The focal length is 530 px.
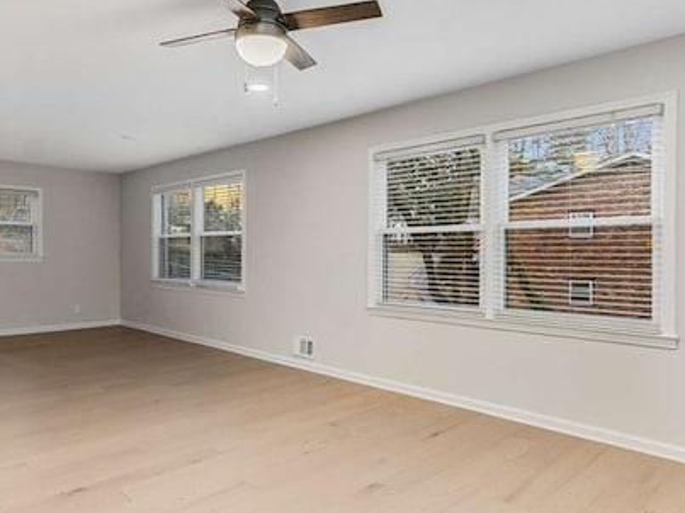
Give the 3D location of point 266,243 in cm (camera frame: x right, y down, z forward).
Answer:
(-84, -14, 569)

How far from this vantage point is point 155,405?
3.96 metres

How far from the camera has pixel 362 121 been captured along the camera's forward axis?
188 inches

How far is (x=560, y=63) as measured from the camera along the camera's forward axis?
143 inches

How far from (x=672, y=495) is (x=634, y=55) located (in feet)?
8.04

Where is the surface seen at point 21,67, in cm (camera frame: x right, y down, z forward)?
(-216, -128, 333)

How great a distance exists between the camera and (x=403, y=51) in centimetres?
330

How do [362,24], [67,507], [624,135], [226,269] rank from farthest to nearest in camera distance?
[226,269] > [624,135] > [362,24] > [67,507]

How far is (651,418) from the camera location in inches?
131

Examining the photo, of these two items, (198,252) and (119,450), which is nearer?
(119,450)

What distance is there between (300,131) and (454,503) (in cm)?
376

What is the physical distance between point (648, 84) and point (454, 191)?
141 cm

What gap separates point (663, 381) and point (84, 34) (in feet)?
12.8

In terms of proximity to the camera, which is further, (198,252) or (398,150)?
(198,252)

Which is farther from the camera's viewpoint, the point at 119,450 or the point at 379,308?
the point at 379,308

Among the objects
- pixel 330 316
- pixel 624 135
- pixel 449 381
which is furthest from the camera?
pixel 330 316

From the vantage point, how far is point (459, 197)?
425 centimetres

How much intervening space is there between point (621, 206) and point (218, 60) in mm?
2695

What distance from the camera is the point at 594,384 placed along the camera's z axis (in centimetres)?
355

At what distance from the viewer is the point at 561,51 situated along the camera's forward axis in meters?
3.42

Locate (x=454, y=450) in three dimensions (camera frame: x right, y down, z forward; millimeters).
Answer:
(647, 1148, 3259)

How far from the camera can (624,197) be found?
11.4 ft

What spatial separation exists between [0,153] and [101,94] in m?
3.28
